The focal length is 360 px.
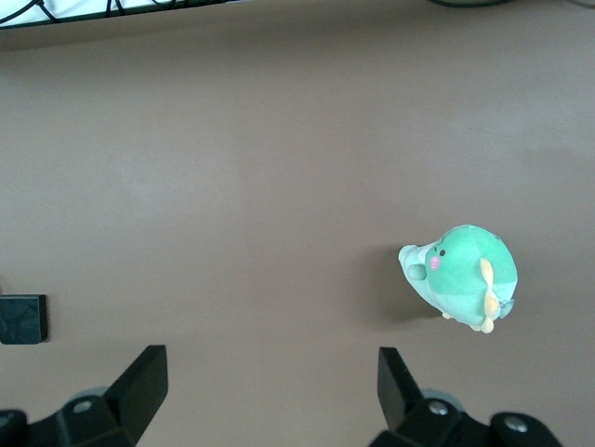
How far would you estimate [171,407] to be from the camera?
24.72 inches

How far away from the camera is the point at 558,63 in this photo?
574mm

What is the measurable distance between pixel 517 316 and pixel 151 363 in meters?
0.631

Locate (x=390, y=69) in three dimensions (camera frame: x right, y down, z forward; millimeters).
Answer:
(149, -254, 585)

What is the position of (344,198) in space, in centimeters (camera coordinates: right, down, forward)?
(7.4, -4.3, 59.8)

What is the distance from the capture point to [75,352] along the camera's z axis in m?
0.630

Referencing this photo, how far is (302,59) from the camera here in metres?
0.590

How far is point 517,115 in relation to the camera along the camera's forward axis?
0.580 m

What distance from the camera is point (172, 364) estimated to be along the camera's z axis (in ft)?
2.046

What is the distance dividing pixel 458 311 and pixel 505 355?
24.3cm

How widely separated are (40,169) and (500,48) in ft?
2.617

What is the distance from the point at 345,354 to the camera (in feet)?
2.003

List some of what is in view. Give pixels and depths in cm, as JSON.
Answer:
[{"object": "phone", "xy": [21, 318], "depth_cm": 61.4}, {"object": "green plush dinosaur", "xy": [463, 276], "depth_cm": 42.2}]

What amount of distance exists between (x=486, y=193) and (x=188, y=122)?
0.509 meters

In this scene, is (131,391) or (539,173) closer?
(131,391)

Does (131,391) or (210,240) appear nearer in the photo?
(131,391)

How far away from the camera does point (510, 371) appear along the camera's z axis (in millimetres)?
600
